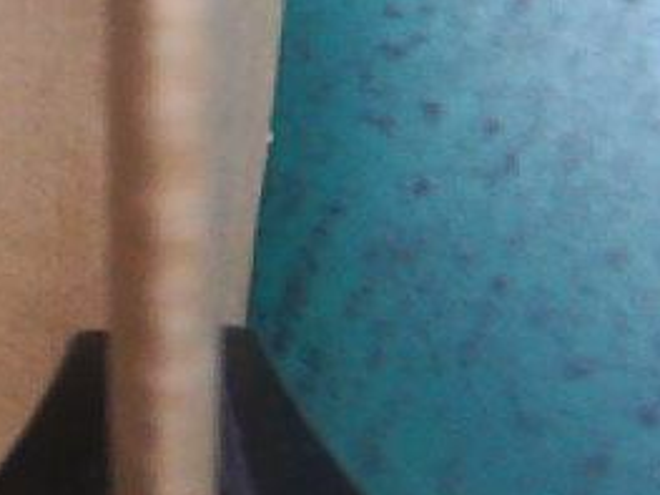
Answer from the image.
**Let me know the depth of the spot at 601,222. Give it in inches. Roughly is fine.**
Approximately 8 inches

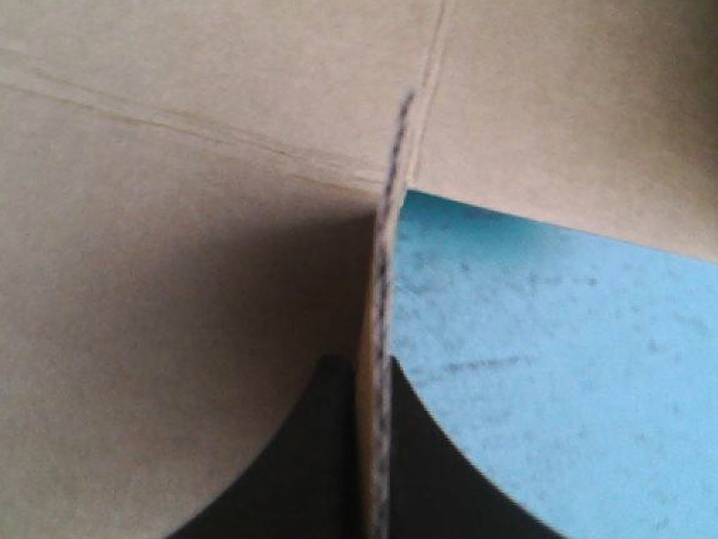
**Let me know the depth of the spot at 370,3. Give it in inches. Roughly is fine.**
Approximately 7 inches

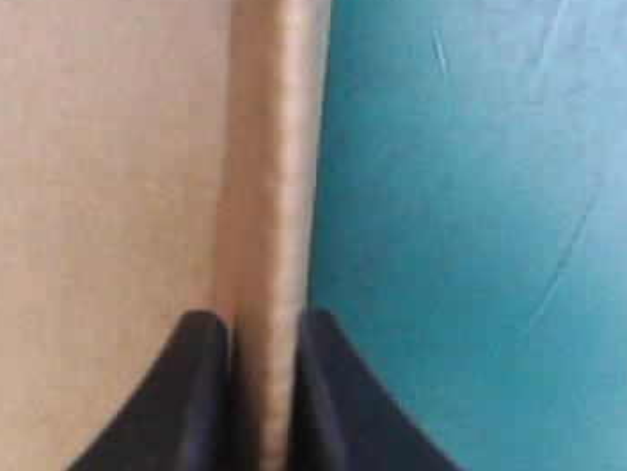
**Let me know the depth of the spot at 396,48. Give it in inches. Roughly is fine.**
Approximately 8 inches

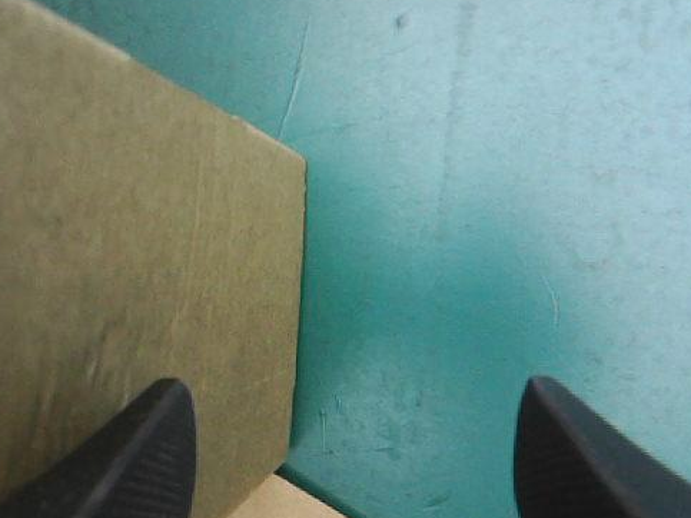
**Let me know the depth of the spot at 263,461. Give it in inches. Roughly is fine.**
Approximately 9 inches

